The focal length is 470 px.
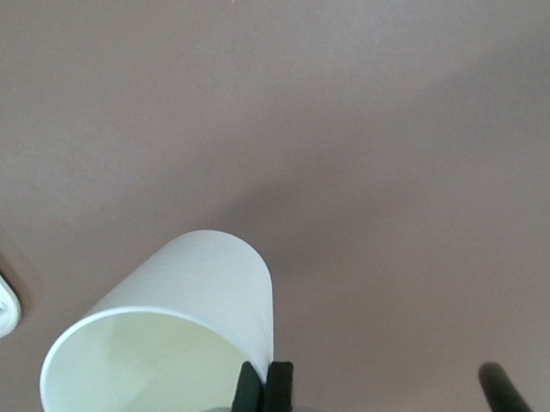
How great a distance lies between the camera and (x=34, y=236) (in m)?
0.448

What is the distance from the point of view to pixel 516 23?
0.339 m

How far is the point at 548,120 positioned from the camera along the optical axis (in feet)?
1.166

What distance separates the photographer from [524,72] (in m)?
0.348

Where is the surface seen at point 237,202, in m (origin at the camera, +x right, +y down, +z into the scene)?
(-0.032, -0.003, 0.410)

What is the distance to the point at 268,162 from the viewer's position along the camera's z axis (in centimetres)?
39.6

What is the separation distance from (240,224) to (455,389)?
26.3 cm

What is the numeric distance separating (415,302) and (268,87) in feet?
0.754

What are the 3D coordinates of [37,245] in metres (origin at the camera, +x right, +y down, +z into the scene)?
(-0.225, 0.038, 0.451)

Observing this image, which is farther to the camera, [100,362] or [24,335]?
[24,335]

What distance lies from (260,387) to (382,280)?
0.293 m

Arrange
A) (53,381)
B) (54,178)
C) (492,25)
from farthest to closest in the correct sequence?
(54,178)
(492,25)
(53,381)

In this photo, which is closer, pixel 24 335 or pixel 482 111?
pixel 482 111

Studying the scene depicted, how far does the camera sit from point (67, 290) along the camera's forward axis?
46.1cm

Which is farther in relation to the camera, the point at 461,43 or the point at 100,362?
the point at 461,43

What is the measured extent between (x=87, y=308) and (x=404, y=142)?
341 mm

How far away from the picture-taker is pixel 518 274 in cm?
39.6

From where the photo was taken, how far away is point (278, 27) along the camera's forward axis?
0.363m

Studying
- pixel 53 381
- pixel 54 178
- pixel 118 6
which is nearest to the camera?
pixel 53 381

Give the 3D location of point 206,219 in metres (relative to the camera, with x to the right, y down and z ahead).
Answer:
(-0.061, 0.012, 0.419)

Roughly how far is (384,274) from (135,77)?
0.271 meters

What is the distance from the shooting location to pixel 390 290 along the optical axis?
1.365 feet

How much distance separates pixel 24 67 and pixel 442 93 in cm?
34.4
